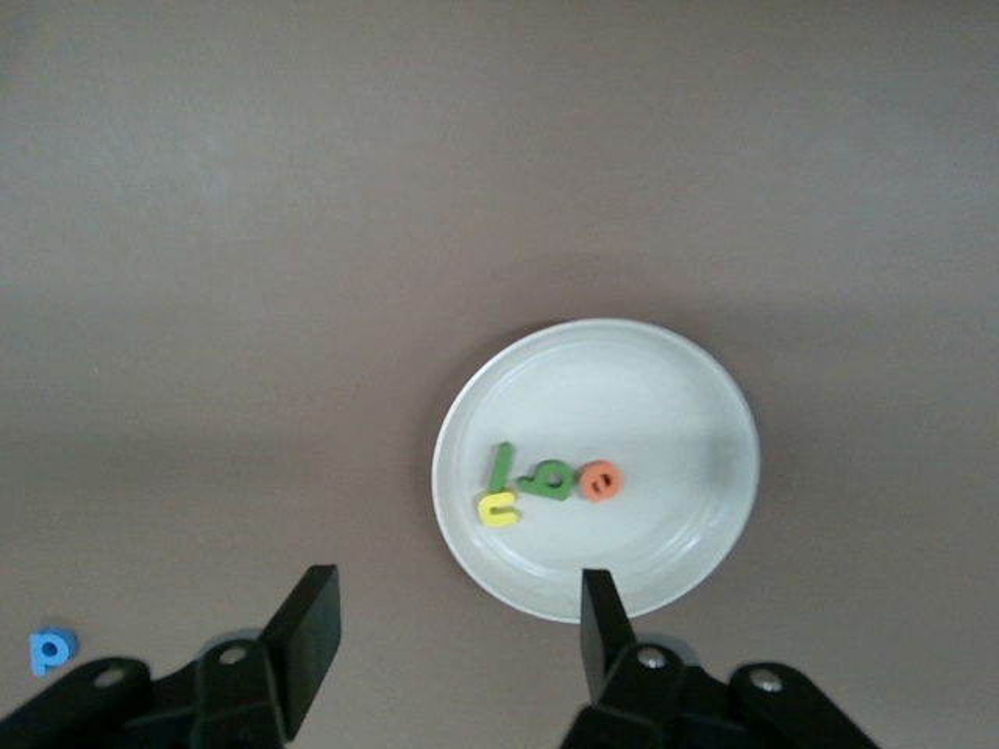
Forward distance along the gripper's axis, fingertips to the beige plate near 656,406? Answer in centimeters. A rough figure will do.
22
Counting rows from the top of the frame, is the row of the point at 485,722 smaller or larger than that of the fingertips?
larger
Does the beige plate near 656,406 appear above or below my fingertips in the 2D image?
above
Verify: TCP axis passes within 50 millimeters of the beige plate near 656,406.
no
